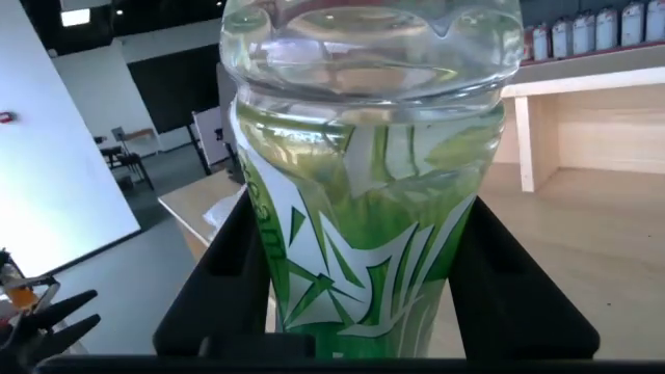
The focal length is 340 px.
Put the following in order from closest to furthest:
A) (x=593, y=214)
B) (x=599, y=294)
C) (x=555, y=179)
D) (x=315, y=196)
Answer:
(x=315, y=196) → (x=599, y=294) → (x=593, y=214) → (x=555, y=179)

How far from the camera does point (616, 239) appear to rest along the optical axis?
1.295 feet

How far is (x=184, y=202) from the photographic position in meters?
1.08

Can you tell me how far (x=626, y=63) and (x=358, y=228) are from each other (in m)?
0.53

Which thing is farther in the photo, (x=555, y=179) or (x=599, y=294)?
(x=555, y=179)

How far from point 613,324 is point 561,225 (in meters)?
0.17

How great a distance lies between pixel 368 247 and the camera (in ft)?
0.26

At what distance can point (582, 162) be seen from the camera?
1.800 ft

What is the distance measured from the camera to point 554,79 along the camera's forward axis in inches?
17.82

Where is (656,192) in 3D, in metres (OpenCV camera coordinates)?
(0.434, 0.007, 0.447)

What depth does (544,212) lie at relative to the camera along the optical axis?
481mm

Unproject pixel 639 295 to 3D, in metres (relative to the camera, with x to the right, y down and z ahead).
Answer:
(0.297, 0.104, 0.322)

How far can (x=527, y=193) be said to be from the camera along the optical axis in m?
0.54

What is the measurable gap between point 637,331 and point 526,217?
20.8 cm

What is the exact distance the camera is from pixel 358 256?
0.263ft

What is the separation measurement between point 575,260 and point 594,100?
26.2cm

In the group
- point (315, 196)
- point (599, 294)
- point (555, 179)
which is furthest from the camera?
point (555, 179)

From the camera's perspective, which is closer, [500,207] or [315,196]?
[315,196]

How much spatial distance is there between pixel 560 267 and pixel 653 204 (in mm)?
173

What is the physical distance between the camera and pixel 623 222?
41.5 centimetres

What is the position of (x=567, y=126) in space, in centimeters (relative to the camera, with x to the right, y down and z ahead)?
(38.2, -9.8, 53.9)

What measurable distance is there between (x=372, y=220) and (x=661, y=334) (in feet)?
1.19

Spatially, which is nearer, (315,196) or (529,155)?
(315,196)
